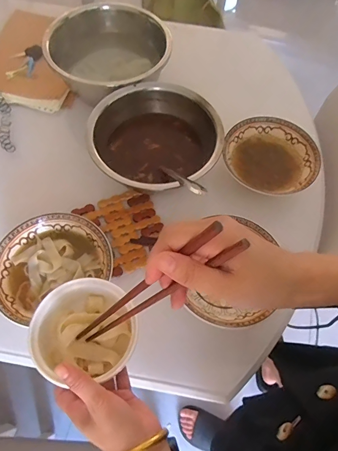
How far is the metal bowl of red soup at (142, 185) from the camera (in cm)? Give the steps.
Endpoints: (86, 136), (224, 136)
Actual span ≈ 25.1 cm
Span in pixels = 224 − 86 = 138 px
Focal length ≈ 340 px
Depth = focal length × actual span / span in pixels = 340 × 25.1 / 138 = 61.8 cm
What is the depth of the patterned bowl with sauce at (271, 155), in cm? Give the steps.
Endpoints: (222, 155), (320, 155)
Actual span ≈ 18.7 cm
Span in pixels = 320 − 222 = 98 px
Depth = focal length × actual span / span in pixels = 340 × 18.7 / 98 = 64.9 cm
